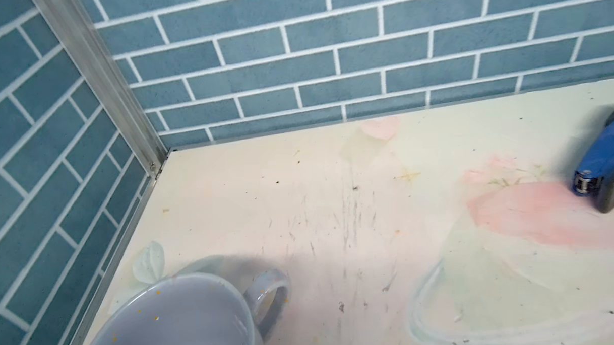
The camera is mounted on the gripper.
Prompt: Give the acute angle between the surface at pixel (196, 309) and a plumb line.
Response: 6°

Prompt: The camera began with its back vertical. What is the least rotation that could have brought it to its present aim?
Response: 41°

